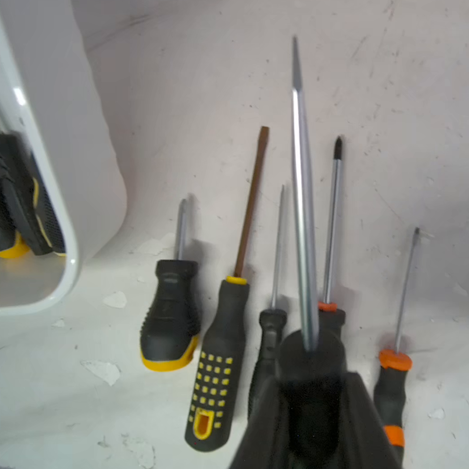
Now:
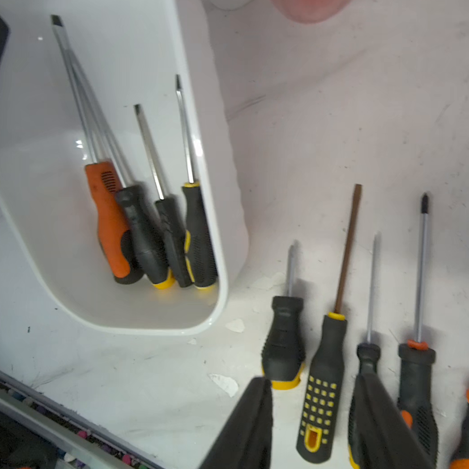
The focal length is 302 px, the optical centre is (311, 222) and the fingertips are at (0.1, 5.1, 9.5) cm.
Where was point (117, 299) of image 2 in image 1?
out of view
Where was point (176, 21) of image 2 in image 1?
out of view
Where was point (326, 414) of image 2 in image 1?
[219, 394]
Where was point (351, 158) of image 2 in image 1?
[256, 95]
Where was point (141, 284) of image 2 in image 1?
out of view
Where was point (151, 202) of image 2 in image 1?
out of view
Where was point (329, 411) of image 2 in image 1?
[224, 390]
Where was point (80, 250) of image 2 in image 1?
out of view
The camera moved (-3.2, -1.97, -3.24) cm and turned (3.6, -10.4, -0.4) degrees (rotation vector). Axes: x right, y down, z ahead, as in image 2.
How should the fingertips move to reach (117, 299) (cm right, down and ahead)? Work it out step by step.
Match in image 1: out of view, so can't triangulate
Estimated depth ≈ 25.9 cm
Right of the camera ≈ -16.7 cm
Down from the camera ≈ 6.2 cm
From the fingertips = (right, down, depth) - fingertips = (-16.7, 6.2, 25.9) - (0.1, 5.1, 9.5) = (-16.8, 1.1, 16.4) cm
Between the fingers? no
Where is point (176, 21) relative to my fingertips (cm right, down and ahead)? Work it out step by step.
Match in image 1: out of view, so can't triangulate
Estimated depth ≈ 15.1 cm
Right of the camera ≈ -6.7 cm
Down from the camera ≈ -9.4 cm
From the fingertips = (right, down, depth) - fingertips = (-6.7, -9.4, 15.1) - (0.1, 5.1, 9.5) = (-6.8, -14.5, 5.6) cm
Between the fingers? no
